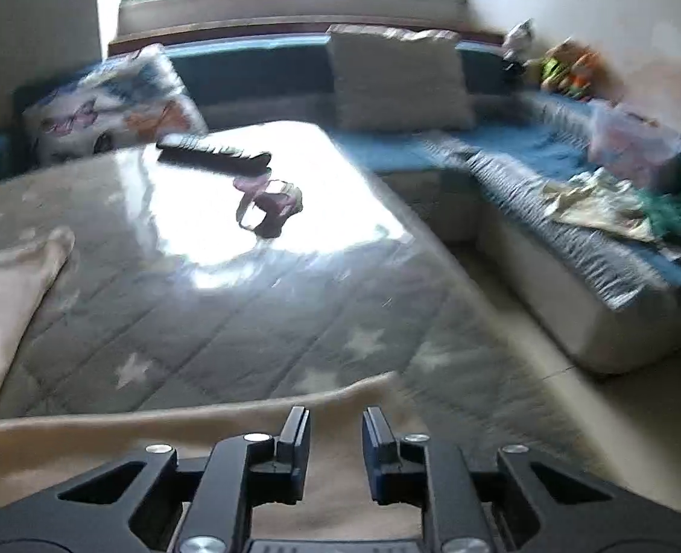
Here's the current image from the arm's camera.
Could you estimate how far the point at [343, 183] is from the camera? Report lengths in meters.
about 0.429 m
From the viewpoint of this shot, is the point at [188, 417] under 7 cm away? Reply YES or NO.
NO
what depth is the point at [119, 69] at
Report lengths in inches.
about 56.1 in
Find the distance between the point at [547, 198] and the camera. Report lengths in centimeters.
about 120.8 cm
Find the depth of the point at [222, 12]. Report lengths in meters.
about 2.138 m
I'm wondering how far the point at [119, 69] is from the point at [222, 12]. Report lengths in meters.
about 1.003 m
